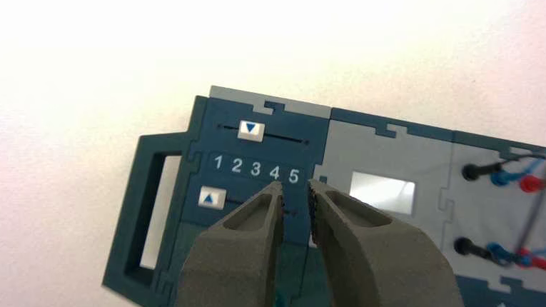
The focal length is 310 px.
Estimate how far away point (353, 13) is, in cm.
35.3
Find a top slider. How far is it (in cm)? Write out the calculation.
Position in the image: (250, 128)
Edge pixels: (238, 128), (263, 133)
Size in the image = √((263 − 238)² + (133 − 128)²) = 25 px
Physical size ≈ 2.0 cm
Distance from the camera = focal length × physical size ÷ size in the image = 310 × 2.0 ÷ 25 = 24.8 cm
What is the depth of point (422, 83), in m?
0.340
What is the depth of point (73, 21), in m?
0.354
